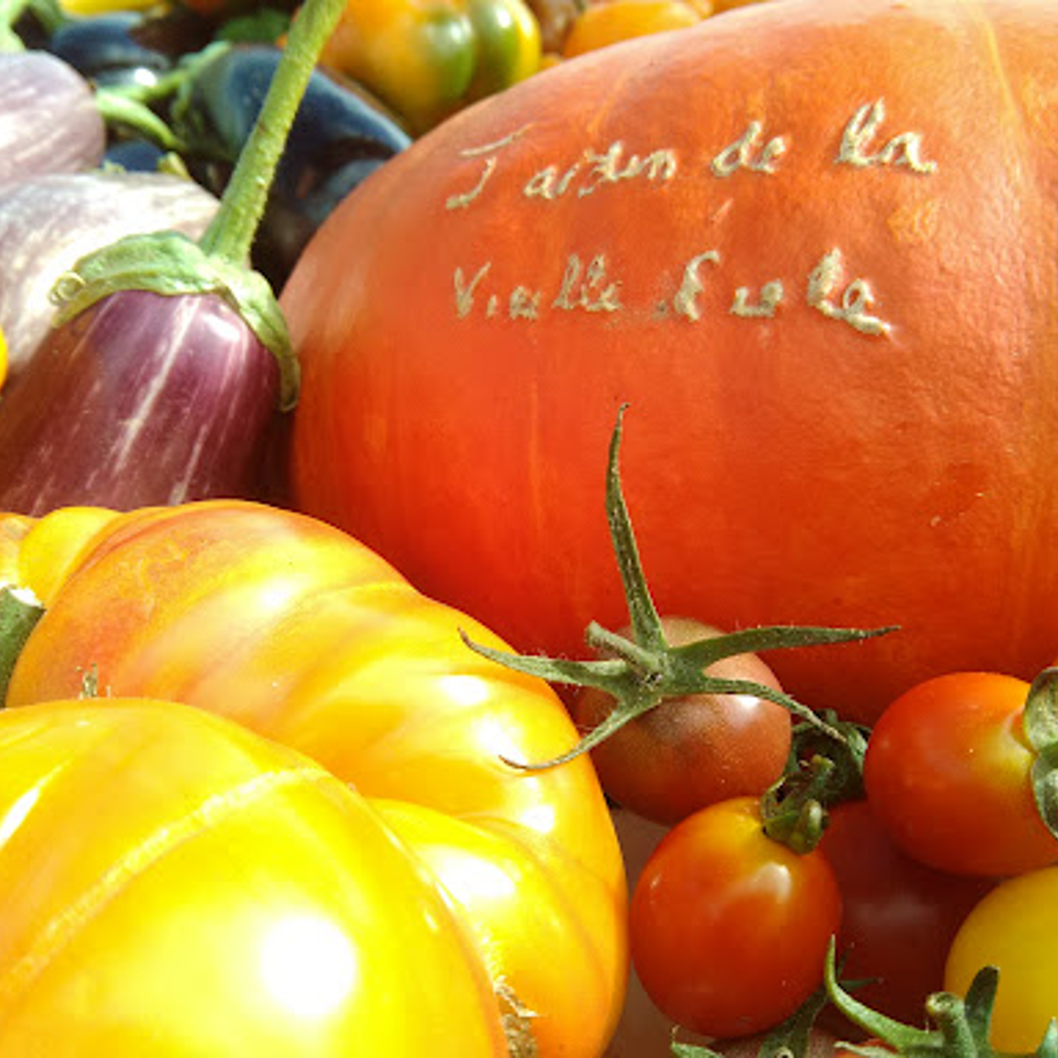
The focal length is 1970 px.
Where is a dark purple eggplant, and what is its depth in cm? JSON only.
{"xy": [125, 414], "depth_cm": 34.6}
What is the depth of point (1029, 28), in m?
0.326
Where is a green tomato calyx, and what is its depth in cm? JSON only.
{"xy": [651, 648], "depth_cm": 27.5}
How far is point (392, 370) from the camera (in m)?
0.348
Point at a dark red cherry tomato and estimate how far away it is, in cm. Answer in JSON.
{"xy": [990, 772], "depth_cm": 26.1}
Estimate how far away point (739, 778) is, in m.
0.283
